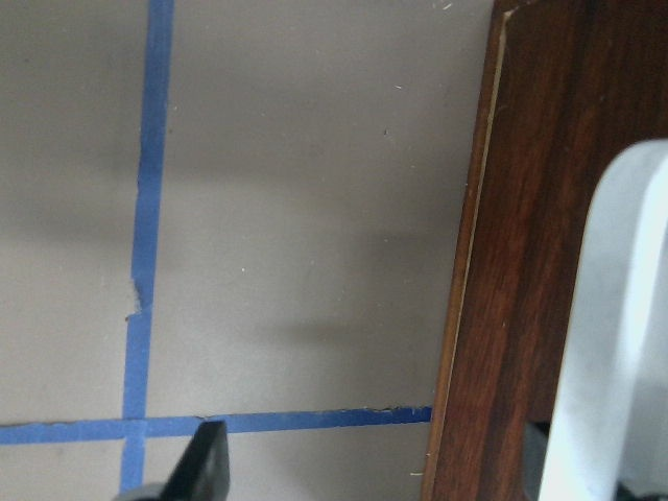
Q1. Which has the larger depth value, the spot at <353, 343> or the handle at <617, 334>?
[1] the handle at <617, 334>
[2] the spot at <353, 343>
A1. [2] the spot at <353, 343>

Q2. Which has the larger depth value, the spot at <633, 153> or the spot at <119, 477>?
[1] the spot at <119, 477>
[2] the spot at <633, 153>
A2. [1] the spot at <119, 477>

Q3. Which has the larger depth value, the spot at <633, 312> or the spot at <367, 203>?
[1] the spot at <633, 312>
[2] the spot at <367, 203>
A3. [2] the spot at <367, 203>

